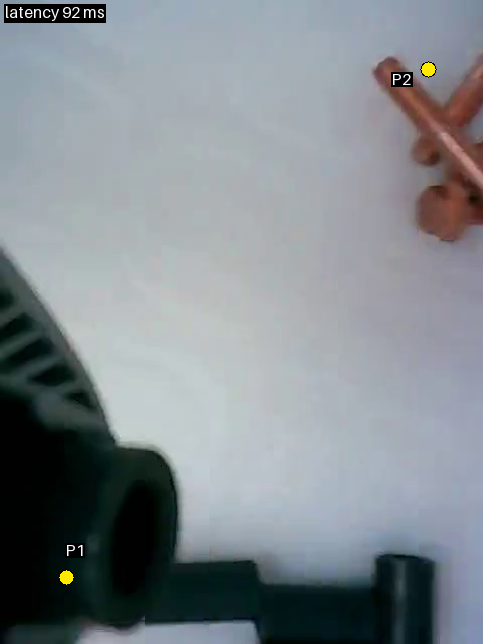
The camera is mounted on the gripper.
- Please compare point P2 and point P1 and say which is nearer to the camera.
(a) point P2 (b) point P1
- (b)
